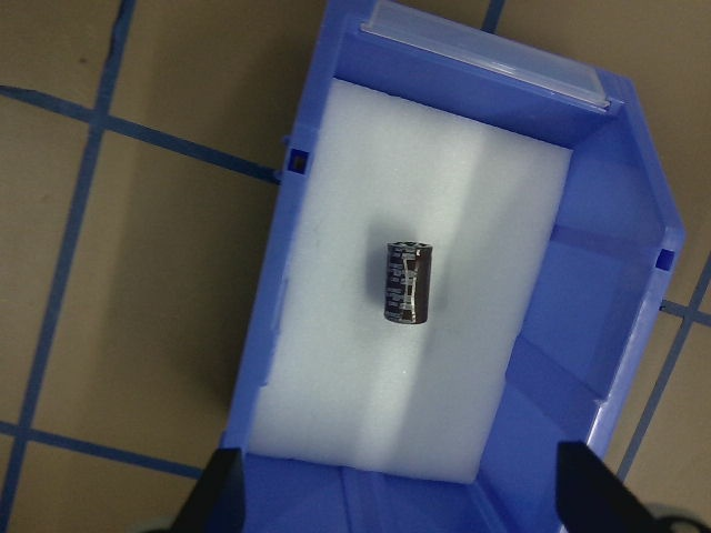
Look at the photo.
[INFO] gripper centering move for the capacitor seen at column 408, row 258: right by 0.020 m; up by 0.047 m
[INFO] the blue bin seen at column 618, row 232 forward separation from the jaw tips along the tool axis: 0.150 m
[INFO] sideways and up-down end effector shift to the blue bin seen at column 618, row 232: right by 0.141 m; up by 0.065 m
[INFO] fingertips to the capacitor seen at column 408, row 258 along approach axis: 0.184 m
